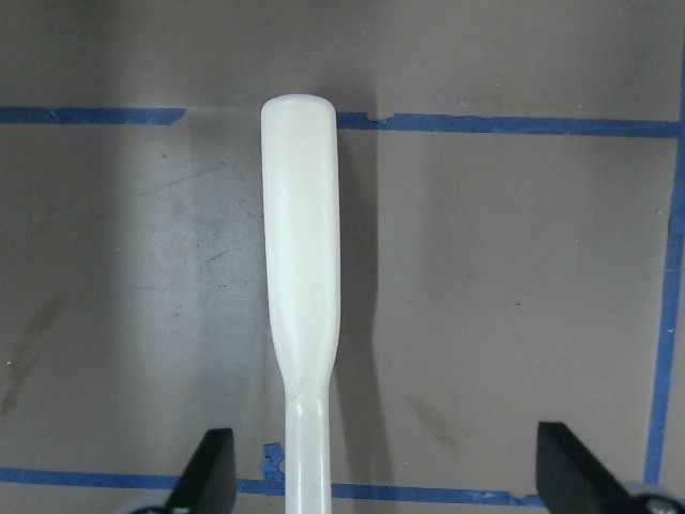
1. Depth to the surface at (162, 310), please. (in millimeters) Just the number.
286
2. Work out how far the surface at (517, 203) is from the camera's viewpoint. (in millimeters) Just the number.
275
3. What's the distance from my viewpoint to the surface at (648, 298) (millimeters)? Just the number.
281
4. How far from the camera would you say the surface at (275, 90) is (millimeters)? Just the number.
268
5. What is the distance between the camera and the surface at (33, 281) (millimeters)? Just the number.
284
